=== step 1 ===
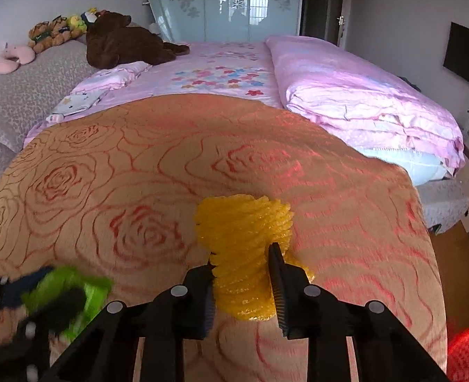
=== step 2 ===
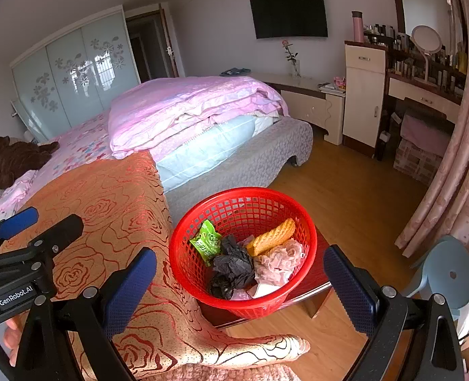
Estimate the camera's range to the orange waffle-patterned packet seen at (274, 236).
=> Approximately 30.0 centimeters
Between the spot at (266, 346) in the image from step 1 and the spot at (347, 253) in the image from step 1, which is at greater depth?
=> The spot at (347, 253) in the image from step 1
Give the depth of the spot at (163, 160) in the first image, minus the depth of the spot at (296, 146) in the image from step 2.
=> -93.1 centimeters
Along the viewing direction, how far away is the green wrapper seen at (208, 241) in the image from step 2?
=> Approximately 33.5 centimeters
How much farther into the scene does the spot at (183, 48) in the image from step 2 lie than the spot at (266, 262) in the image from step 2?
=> Approximately 304.1 centimeters
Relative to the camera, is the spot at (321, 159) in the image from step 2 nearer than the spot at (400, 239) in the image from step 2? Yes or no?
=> No
